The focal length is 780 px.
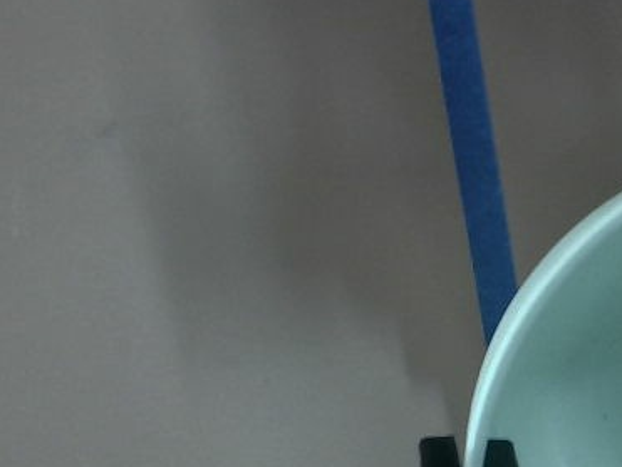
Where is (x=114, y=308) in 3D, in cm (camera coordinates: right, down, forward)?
(-4.7, 1.8, 19.8)

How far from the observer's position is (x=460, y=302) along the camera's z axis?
0.19 meters

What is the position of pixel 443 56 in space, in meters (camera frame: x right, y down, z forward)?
(0.031, -0.041, 0.178)

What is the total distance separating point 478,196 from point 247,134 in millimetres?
57

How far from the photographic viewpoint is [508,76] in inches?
6.96

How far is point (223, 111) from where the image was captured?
18.5cm

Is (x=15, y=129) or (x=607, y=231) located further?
(x=15, y=129)

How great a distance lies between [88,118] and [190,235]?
0.04 m

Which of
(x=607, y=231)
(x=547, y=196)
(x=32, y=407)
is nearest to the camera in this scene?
(x=607, y=231)

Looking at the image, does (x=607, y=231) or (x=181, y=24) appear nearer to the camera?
(x=607, y=231)

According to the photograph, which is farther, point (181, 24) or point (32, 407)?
point (32, 407)

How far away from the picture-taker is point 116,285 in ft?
0.65

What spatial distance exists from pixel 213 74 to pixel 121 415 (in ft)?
0.29

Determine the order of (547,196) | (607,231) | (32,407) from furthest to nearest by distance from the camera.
(32,407)
(547,196)
(607,231)

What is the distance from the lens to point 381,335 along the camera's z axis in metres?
0.19

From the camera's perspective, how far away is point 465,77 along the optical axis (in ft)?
0.58

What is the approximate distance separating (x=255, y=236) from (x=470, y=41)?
0.07 metres

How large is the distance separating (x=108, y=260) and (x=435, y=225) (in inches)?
3.13

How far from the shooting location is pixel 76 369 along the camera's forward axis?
7.98 inches

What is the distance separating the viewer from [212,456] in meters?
0.20

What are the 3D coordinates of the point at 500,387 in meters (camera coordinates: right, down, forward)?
(0.039, 0.032, 0.158)

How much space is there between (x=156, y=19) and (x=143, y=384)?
89 millimetres

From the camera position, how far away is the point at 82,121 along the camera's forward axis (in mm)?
191
